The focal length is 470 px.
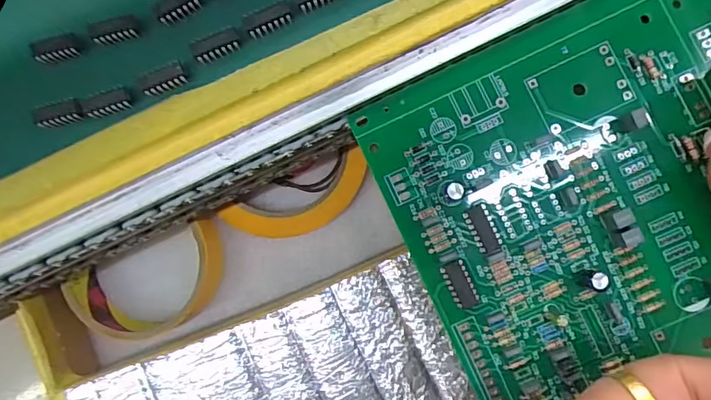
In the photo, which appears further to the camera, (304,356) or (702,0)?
(304,356)

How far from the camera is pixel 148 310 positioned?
0.942ft

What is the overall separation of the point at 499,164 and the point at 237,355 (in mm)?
201

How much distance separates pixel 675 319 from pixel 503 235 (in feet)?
0.238

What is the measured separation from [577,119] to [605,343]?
3.49 inches

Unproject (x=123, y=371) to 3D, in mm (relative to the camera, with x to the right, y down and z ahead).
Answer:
(-147, 108, 300)

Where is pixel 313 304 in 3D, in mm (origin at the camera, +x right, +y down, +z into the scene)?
(-26, 64, 290)

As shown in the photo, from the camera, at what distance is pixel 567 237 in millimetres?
187

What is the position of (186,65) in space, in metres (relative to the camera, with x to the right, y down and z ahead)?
(-0.066, -0.052, 0.185)

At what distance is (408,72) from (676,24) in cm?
10.7

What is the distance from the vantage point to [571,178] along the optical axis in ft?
0.618

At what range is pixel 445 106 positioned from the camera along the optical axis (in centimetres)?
19.3

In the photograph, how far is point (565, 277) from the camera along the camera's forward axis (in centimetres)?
18.8

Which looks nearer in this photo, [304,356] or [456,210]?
[456,210]

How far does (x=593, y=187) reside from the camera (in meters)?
0.187

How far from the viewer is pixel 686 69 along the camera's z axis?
186mm

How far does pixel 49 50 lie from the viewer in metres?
0.190

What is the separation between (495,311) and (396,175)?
6.7 cm

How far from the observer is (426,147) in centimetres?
19.3

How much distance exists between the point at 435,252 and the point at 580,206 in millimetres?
60

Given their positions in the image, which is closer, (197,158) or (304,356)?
(197,158)
